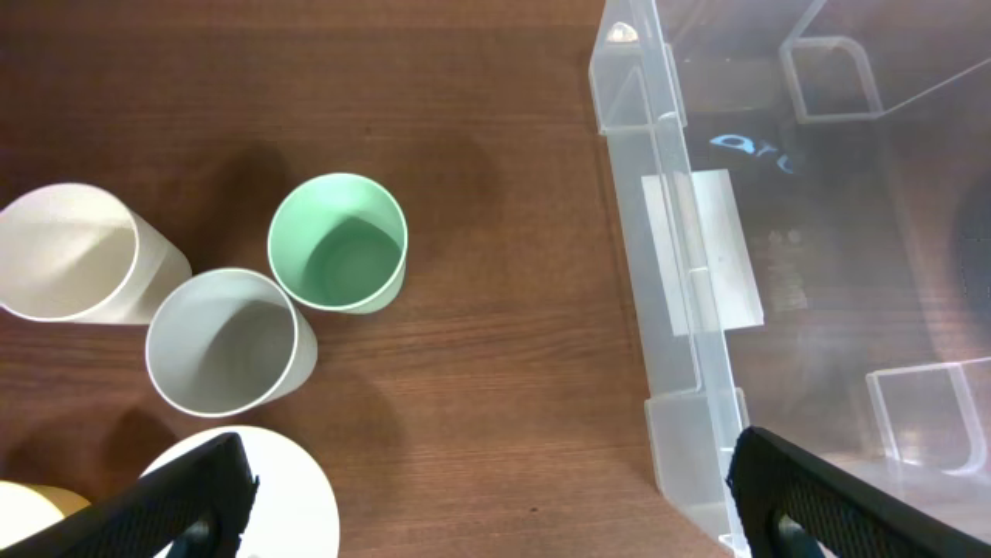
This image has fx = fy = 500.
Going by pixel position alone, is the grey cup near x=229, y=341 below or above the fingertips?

above

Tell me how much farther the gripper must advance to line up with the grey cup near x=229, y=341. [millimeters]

roughly 205 mm

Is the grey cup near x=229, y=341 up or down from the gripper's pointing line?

down

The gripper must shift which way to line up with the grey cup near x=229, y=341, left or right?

left

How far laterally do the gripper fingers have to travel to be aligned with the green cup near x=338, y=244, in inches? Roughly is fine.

4 in left

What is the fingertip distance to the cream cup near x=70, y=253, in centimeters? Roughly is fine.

roughly 34 cm

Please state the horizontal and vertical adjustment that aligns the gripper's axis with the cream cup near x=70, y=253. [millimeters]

260 mm left, then 46 mm down

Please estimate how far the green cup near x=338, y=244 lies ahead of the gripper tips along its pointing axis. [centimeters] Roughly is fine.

roughly 26 cm

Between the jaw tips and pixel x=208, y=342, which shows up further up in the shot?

pixel x=208, y=342

